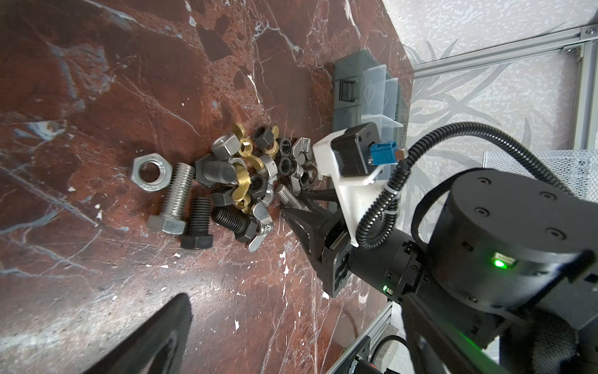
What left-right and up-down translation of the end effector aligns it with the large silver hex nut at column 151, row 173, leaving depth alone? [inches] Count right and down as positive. -4.3, -1.0
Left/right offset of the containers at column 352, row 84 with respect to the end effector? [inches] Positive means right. 3.1
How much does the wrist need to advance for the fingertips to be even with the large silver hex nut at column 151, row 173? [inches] 3.2
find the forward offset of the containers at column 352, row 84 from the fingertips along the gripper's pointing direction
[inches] 10.5
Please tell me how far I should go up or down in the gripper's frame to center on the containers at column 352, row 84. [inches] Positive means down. -2.9
